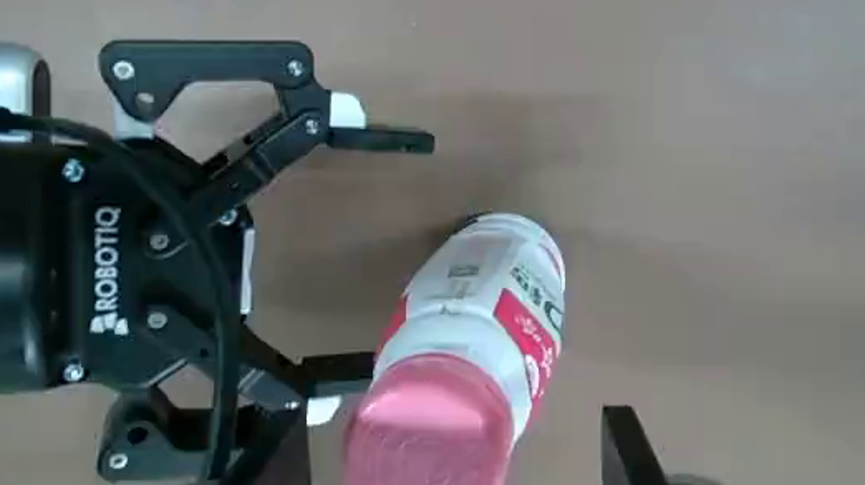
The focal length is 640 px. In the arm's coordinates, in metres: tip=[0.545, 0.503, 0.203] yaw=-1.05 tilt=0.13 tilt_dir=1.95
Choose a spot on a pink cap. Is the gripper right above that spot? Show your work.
Pink cap: at (425, 447)
Going straight down, the gripper lands at: (459, 422)
Offset right in the picture ≈ -0.006 m
Offset up in the picture ≈ -0.001 m
Picture right, in the arm's axes = (cos(yaw), sin(yaw)) = (cos(-1.05), sin(-1.05)) = (0.498, -0.867)
Picture up, in the arm's axes = (-sin(yaw), cos(yaw)) = (0.867, 0.498)
Move = offset right × picture right + offset up × picture up = -0.006 × (0.498, -0.867) + (-0.001) × (0.867, 0.498) = (-0.004, 0.005) m
Goal = tip + move = (0.545, 0.503) + (-0.004, 0.005) = (0.541, 0.508) m
Length of the move = √((-0.004)² + 0.005²) = 0.006 m
Lined up (within 0.02 m)? 0.006 < 0.02, so yes
